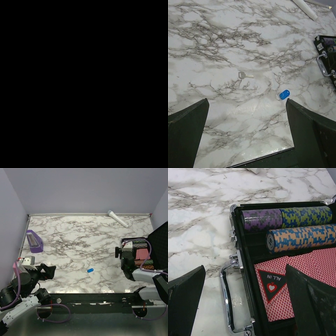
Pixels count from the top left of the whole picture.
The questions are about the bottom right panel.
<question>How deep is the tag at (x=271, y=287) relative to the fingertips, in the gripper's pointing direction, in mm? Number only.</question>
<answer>9</answer>
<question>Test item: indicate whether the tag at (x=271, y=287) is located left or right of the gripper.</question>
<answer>right</answer>
